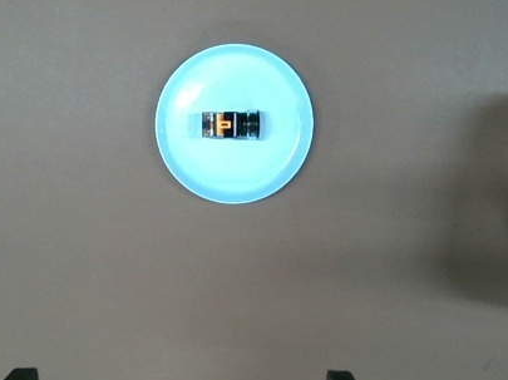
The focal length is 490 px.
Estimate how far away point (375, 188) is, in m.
0.59
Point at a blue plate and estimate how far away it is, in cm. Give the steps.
Position in the image: (227, 77)
Opposite edges: (234, 44), (234, 203)
Apparent size = 203 - 44 = 159 px
Physical size ~ 18.6 cm
Depth = focal length * physical size / apparent size = 490 * 18.6 / 159 = 57.3 cm
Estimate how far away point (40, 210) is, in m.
0.62
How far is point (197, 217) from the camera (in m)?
0.61
